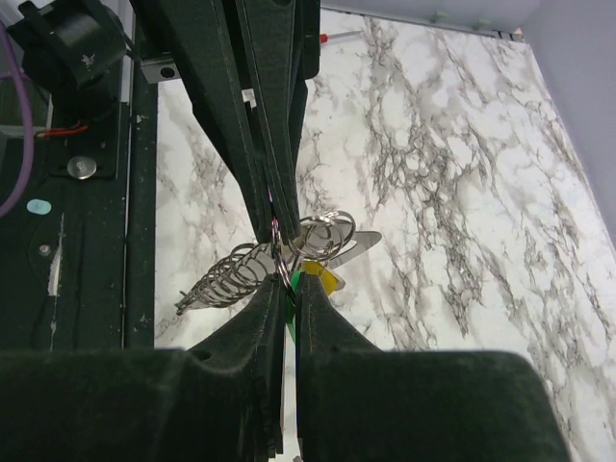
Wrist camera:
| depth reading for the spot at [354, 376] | 31 millimetres |
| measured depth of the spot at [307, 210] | 492 millimetres |
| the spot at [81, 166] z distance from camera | 426 millimetres |
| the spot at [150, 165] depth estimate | 462 millimetres |
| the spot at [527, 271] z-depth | 555 millimetres |
